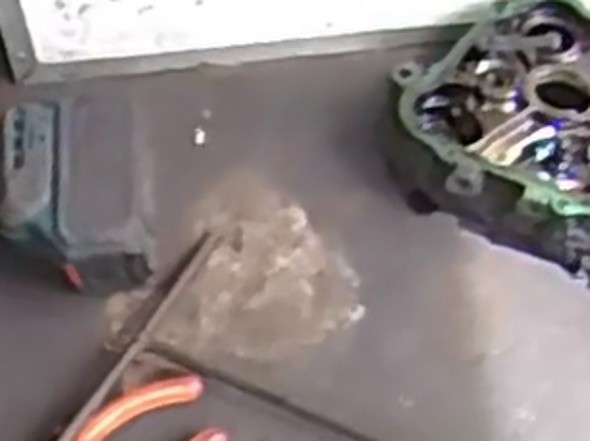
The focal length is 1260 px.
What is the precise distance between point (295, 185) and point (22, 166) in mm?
187

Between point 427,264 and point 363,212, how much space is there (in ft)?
0.18

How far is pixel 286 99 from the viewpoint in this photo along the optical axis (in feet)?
2.83

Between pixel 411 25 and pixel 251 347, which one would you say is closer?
pixel 251 347

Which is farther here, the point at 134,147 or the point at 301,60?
the point at 301,60

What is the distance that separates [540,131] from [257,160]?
0.19 meters

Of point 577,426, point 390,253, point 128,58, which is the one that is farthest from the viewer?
point 128,58

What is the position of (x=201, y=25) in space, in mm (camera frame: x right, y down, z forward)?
(-64, -134, 864)

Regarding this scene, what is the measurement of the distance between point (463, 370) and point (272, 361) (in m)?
0.11

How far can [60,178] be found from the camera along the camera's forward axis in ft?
2.44

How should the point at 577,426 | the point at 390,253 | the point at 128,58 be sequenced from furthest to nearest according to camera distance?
1. the point at 128,58
2. the point at 390,253
3. the point at 577,426

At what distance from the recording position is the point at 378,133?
2.743 ft

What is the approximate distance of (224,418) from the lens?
28.22 inches

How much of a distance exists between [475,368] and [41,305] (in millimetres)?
274

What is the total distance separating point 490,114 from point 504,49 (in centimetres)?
4.8

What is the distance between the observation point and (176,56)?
880 mm

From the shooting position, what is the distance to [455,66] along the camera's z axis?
0.81 metres

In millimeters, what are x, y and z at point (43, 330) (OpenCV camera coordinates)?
(-160, 70, 793)

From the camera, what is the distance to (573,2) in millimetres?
842

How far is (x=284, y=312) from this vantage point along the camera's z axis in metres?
0.77

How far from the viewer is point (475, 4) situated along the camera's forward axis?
0.86 meters

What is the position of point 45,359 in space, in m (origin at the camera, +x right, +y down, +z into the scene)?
(-0.158, 0.088, 0.792)

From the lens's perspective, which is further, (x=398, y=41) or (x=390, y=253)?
(x=398, y=41)
